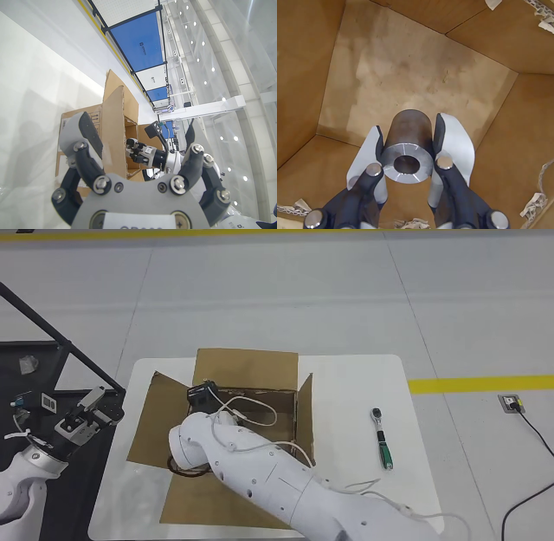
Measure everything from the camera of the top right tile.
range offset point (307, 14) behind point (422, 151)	4.7 cm
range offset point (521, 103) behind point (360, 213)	19.1 cm
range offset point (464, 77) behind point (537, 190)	9.0 cm
